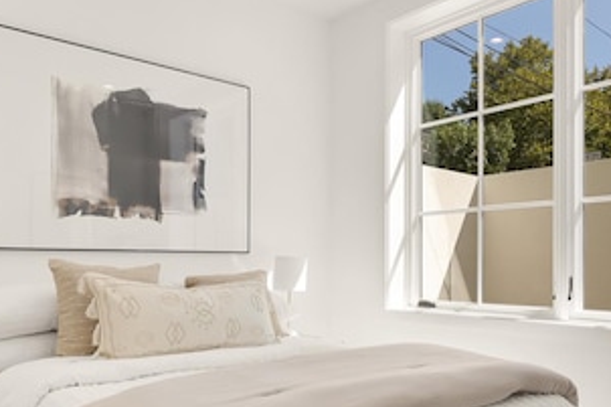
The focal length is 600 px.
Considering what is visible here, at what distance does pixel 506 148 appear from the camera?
331cm

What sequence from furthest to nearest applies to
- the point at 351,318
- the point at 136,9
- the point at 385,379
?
the point at 351,318 > the point at 136,9 > the point at 385,379

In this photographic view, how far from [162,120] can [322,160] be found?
122cm

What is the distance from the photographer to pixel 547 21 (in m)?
3.22

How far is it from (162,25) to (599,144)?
2340 millimetres

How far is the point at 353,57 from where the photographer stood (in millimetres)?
4035

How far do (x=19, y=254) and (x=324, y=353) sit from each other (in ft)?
5.11

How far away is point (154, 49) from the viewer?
10.8ft

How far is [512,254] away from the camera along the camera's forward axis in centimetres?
323

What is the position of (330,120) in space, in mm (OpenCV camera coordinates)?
(173, -552, 4143)

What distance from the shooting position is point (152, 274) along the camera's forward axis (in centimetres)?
272

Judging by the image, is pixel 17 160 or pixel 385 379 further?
pixel 17 160

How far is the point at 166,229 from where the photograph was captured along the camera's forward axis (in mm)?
3213

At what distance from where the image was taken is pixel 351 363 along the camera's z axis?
1922 mm

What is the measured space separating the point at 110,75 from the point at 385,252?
1.86 meters

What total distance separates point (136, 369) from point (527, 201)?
2.18 metres

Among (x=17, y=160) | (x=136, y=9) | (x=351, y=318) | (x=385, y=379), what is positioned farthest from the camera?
(x=351, y=318)

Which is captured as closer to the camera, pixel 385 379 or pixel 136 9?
pixel 385 379

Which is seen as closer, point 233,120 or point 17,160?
point 17,160

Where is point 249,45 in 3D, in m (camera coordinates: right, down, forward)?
(-0.34, -0.95, 3.74)

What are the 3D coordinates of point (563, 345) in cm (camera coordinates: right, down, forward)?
(122, 68, 277)

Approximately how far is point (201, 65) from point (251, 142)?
1.73 ft

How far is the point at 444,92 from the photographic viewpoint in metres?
3.72
